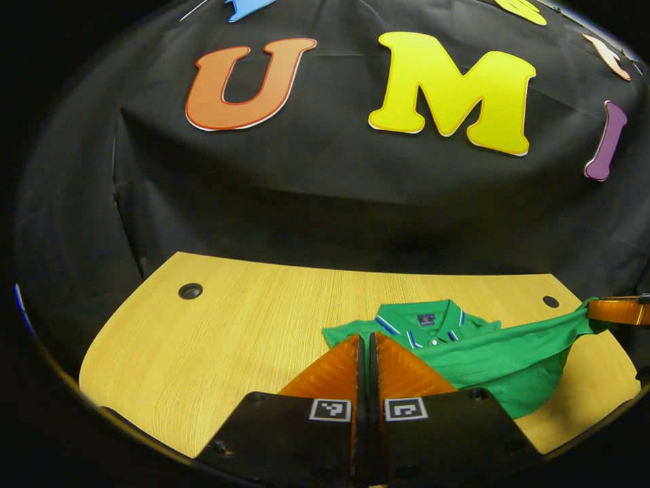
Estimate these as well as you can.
distance camera the spot at [448, 341]
Measure in centimetres. No need to be exact. Say it as you would aloud.
Answer:
twenty-five centimetres
From this vantage point, how far off is the spot at [201, 258]? Measure in centimetres. No need to be exact. Say it as you would aloud.
Answer:
forty-five centimetres
Checking: how far is the spot at [409, 315] from my camera right now? Measure in centimetres. No need to be exact. Say it as you would aloud.
Answer:
thirty-one centimetres
In this photo, does the spot at [438, 319] lie less than 14 centimetres from the point the shot was taken from? Write 1 for yes and 0 for no.
Answer:
0
Please tell me whether the spot at [480, 129] or the spot at [535, 296] is farther from the camera.
Answer:
the spot at [535, 296]
What is the depth value of the spot at [193, 340]? Measure in centimetres. No need to be exact. Say it as you would aloud.
Answer:
twenty-five centimetres
